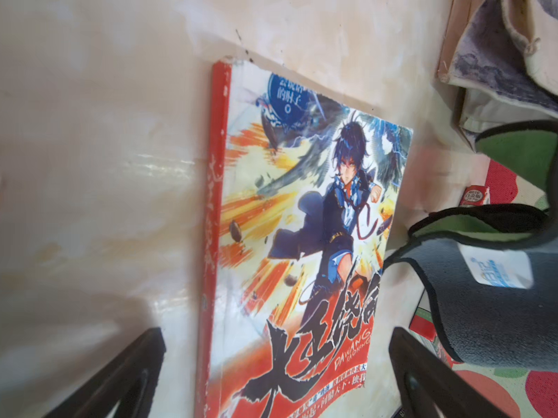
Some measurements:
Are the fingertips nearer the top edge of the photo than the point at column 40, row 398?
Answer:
Yes
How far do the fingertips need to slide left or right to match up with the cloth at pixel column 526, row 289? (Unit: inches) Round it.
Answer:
7 in to the right
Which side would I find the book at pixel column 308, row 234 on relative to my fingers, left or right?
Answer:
Right
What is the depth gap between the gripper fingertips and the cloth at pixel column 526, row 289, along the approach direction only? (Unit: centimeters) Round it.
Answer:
Approx. 6 cm
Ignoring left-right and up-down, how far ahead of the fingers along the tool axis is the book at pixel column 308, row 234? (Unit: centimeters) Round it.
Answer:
Approx. 5 cm
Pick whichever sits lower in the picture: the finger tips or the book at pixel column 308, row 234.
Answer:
The finger tips
